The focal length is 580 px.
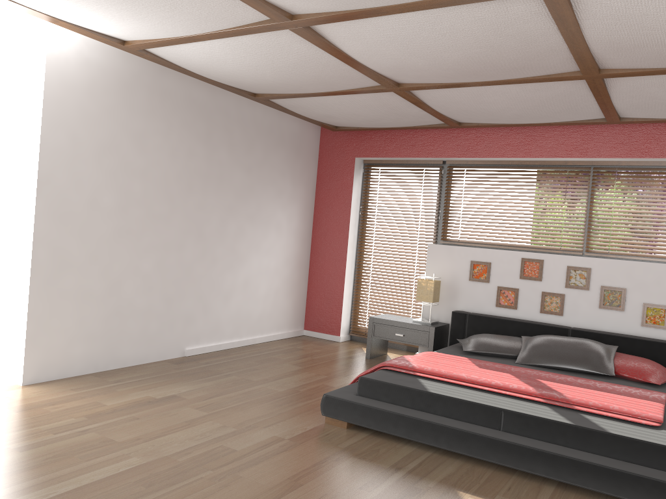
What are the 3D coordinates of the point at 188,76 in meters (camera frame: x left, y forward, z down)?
(1.24, 4.96, -1.49)

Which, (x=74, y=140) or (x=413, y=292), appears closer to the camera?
(x=74, y=140)

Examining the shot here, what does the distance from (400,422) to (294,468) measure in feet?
2.46

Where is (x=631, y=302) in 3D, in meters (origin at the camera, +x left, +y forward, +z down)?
(-2.57, 4.95, 0.46)

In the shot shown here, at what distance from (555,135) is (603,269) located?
133 centimetres

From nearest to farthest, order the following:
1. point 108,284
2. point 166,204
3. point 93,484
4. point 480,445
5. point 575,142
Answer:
point 93,484
point 480,445
point 108,284
point 166,204
point 575,142

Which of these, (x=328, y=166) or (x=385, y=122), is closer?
(x=385, y=122)

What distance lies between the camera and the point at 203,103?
513cm

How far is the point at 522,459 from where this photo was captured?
302 cm

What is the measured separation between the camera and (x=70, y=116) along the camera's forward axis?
4054 mm

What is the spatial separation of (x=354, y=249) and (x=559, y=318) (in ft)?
7.85

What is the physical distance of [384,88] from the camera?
4446 mm

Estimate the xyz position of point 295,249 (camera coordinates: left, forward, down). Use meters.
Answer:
(0.42, 6.54, 0.00)

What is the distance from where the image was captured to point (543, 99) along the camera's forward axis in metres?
4.28

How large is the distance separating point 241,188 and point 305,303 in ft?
5.83

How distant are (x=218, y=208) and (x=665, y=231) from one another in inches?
159

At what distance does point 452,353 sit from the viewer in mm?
4764

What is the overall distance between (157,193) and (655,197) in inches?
170

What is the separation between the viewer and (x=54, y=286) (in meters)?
4.06

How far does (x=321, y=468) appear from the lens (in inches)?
116

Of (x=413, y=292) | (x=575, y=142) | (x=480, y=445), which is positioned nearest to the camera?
(x=480, y=445)

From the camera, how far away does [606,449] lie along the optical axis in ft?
9.69
